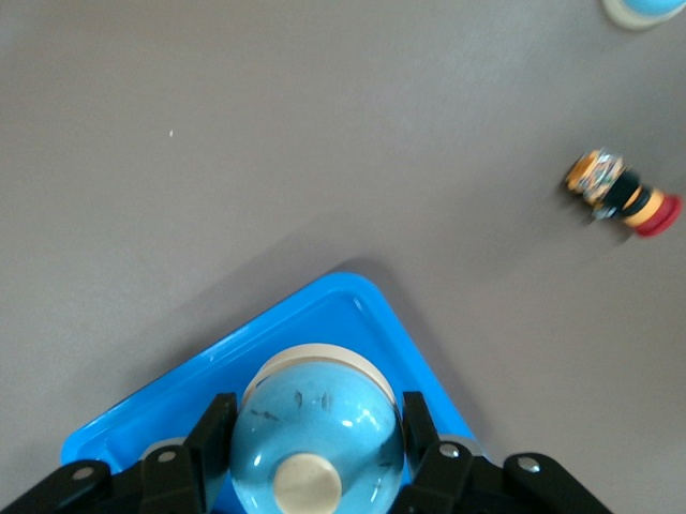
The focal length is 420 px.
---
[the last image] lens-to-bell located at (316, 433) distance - 4.6 inches
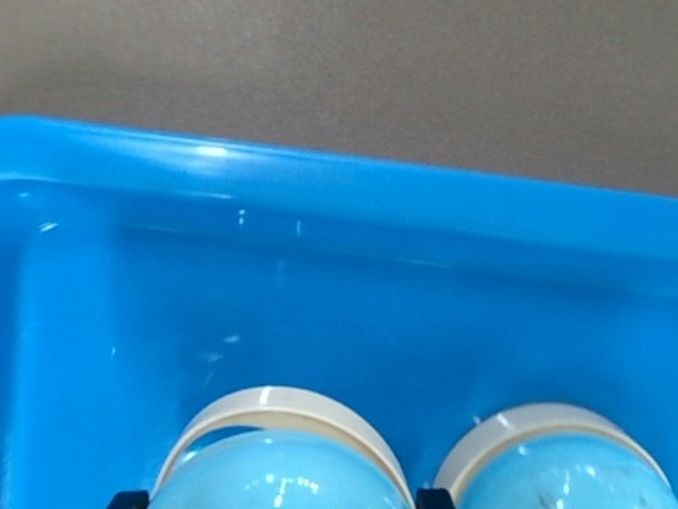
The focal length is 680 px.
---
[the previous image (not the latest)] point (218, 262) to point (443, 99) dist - 9.2 inches
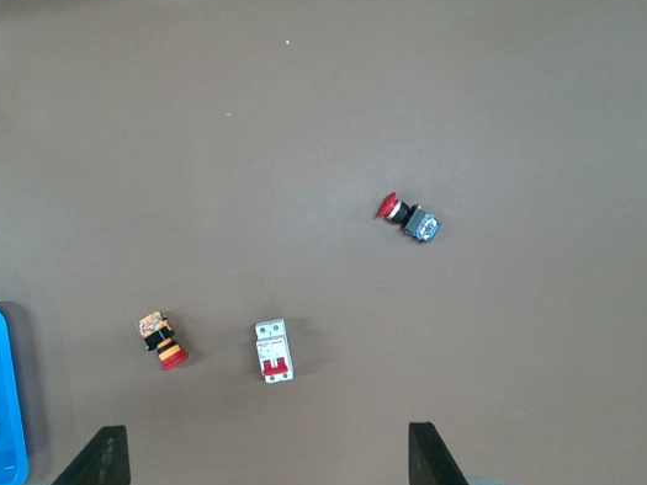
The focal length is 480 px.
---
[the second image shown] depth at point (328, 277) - 7.3 inches
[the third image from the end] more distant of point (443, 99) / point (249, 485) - point (443, 99)
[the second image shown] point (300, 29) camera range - 7.0 inches
